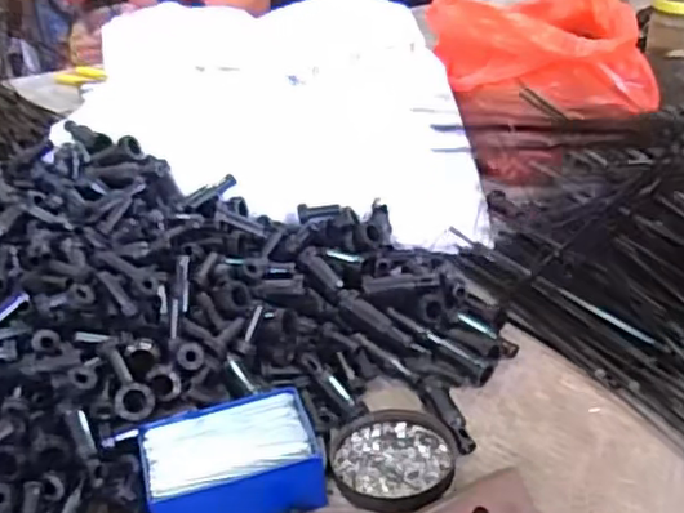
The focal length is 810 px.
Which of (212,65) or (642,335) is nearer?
(642,335)

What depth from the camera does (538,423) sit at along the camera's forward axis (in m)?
0.59

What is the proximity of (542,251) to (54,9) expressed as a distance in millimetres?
1606

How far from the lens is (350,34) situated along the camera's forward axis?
0.89 meters

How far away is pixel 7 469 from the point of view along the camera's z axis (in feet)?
1.85

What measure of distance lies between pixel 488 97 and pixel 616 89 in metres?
0.14

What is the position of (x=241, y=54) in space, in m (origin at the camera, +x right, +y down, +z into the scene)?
(-0.102, -0.209, 0.877)

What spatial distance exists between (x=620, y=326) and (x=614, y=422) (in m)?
0.11

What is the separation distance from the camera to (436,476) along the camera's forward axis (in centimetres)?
54.6

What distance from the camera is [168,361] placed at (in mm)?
585

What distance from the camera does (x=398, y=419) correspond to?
1.951 ft

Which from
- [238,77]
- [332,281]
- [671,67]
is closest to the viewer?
[332,281]

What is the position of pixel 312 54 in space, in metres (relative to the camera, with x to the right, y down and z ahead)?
(-0.029, -0.210, 0.877)

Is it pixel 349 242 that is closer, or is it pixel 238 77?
pixel 349 242

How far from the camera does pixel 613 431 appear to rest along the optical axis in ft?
1.87

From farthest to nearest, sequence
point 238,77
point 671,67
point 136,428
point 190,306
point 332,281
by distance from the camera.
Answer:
point 671,67, point 238,77, point 332,281, point 190,306, point 136,428

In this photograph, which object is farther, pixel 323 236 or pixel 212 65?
pixel 212 65

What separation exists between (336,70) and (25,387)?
1.518 ft

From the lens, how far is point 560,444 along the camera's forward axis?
56.5 cm

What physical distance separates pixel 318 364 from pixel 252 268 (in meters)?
0.10

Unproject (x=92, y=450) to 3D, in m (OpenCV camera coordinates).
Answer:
(-0.166, 0.130, 0.553)

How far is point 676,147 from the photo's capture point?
511 millimetres

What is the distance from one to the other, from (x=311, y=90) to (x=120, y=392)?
0.42 metres
